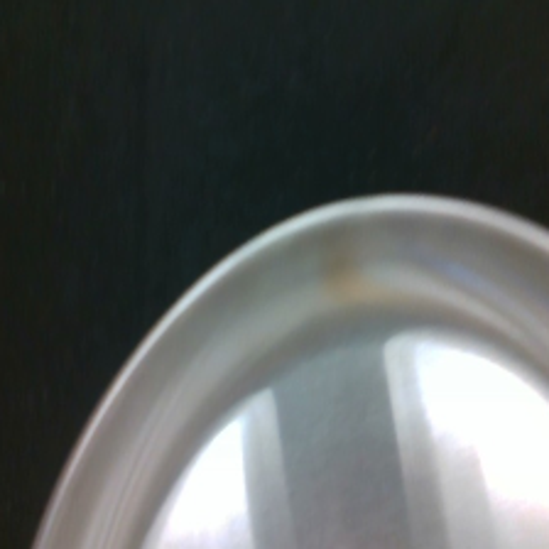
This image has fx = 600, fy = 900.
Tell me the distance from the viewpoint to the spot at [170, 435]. The spot at [170, 435] is at a depth of 13.5 cm.
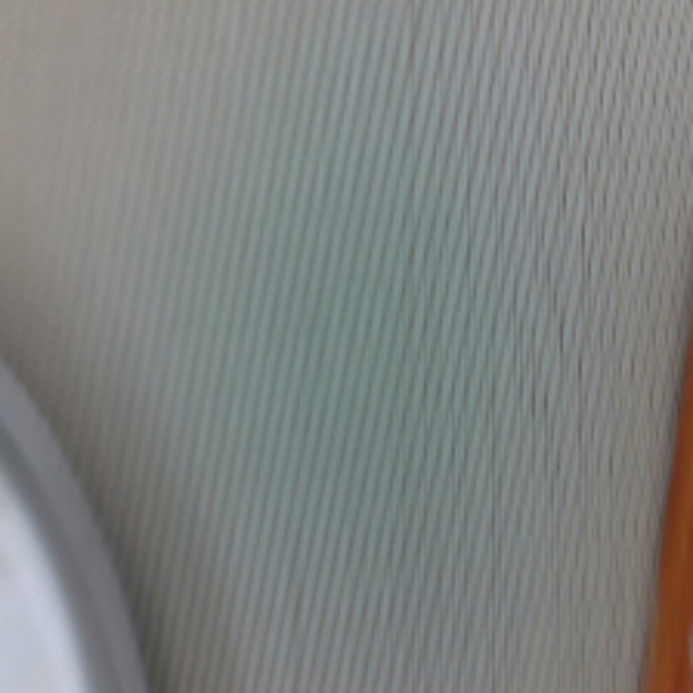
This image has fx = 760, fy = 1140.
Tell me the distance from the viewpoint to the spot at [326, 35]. The spot at [326, 35] is at a depth of 14.4 cm.
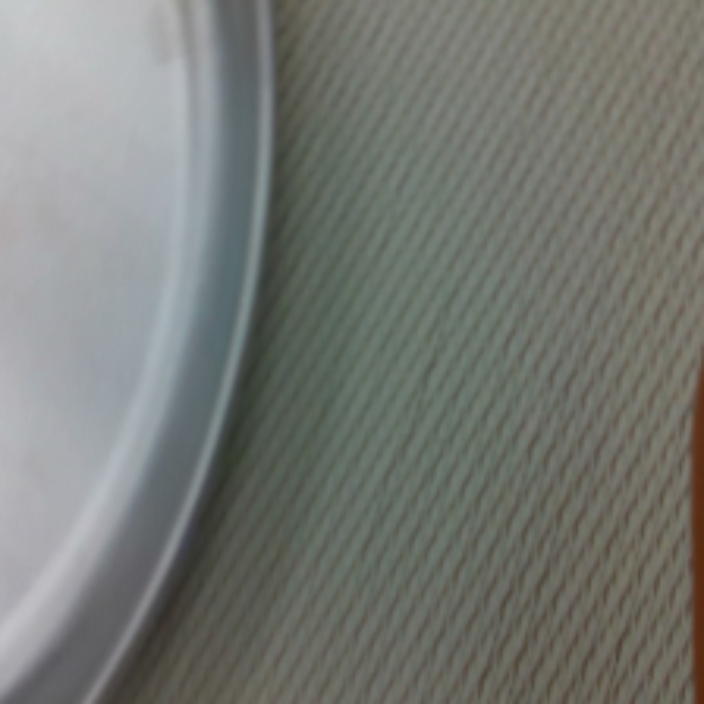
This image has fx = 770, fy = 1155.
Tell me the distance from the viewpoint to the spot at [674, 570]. The spot at [674, 570] is at a depth of 12.3 cm.
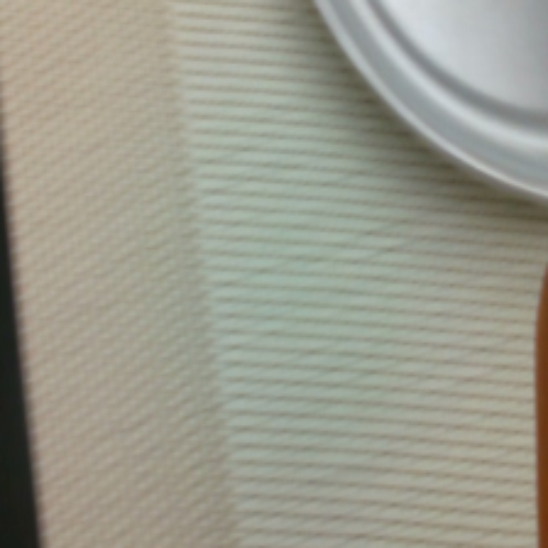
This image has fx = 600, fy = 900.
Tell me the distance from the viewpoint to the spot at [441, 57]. The spot at [441, 57] is at a depth of 16.0 cm.
